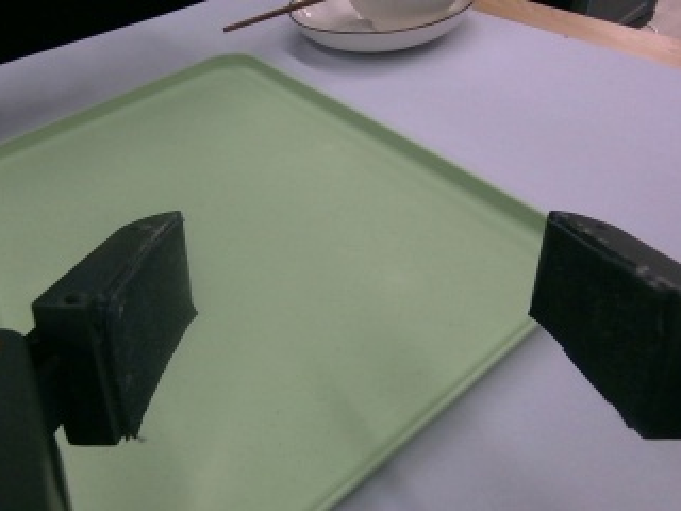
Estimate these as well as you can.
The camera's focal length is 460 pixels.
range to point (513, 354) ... 20.2 centimetres
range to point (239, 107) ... 38.1 centimetres
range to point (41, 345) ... 7.1 centimetres
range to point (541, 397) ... 18.8 centimetres
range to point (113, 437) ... 7.4 centimetres
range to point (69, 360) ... 7.1 centimetres
